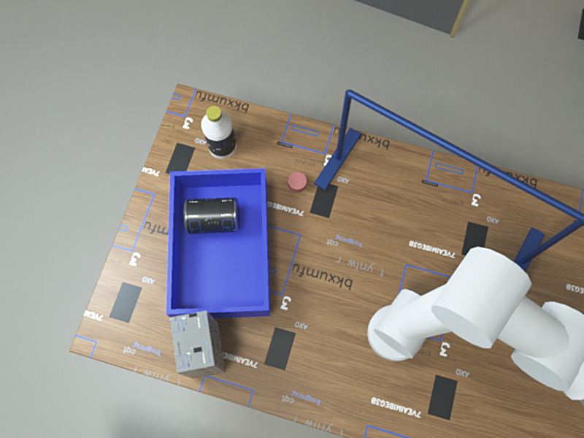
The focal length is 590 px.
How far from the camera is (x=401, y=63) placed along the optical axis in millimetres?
2174

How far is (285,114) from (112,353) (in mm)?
645

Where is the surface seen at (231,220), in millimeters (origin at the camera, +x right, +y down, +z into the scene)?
(-125, 4, 1215)

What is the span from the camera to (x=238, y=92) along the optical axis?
84.26 inches

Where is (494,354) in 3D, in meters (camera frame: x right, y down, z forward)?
(0.410, 0.274, 1.195)

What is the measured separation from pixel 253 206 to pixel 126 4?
4.484 ft

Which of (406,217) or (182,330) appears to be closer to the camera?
(182,330)

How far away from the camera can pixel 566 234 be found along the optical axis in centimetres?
104.0

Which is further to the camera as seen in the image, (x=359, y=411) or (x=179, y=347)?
(x=359, y=411)

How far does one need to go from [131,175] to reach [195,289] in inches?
36.43

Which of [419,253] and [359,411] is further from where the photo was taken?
[419,253]

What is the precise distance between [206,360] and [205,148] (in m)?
0.52

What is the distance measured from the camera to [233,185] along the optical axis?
4.279 ft

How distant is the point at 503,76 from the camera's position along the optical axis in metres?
2.15

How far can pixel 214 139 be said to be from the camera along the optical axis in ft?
4.06

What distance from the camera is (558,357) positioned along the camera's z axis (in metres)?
0.78

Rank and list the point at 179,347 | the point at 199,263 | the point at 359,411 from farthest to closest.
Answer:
1. the point at 199,263
2. the point at 359,411
3. the point at 179,347

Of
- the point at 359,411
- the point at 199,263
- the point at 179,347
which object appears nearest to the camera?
the point at 179,347

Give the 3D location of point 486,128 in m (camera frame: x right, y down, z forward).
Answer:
(0.688, -0.322, 2.089)

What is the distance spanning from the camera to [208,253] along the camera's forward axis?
4.139 feet

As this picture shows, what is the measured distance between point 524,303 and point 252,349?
24.28 inches

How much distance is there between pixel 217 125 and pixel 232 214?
18.4 cm

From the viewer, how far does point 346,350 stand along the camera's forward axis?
1199 mm
